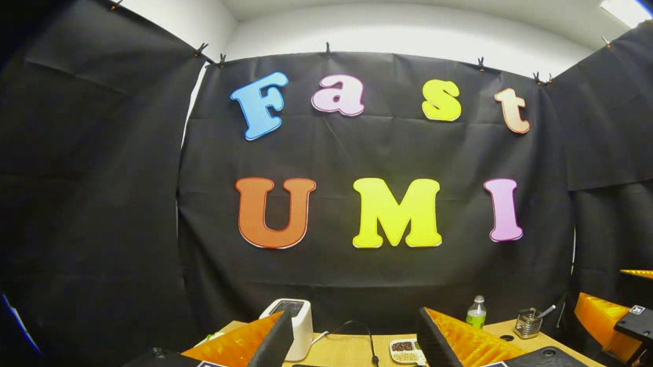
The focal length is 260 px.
Prompt: Looking at this photo, what's the depth of pixel (297, 349)?
Response: About 52.9 cm

Prompt: Tell me the distance from the viewpoint to pixel (419, 91).
Response: About 101.7 cm

Prompt: How far does pixel (167, 187) lie from the point of view of this shot?
Response: About 88.9 cm

Prompt: How much distance lies between pixel (361, 41) and pixel (297, 349), point to point?
Response: About 151.4 cm

Prompt: Find the depth of pixel (522, 241).
Response: About 75.8 cm

Prompt: How far from pixel (167, 187) is pixel (522, 241)?
Response: About 147.5 cm

Prompt: What distance separates pixel (373, 265) from the camera?
Response: About 87.0 cm

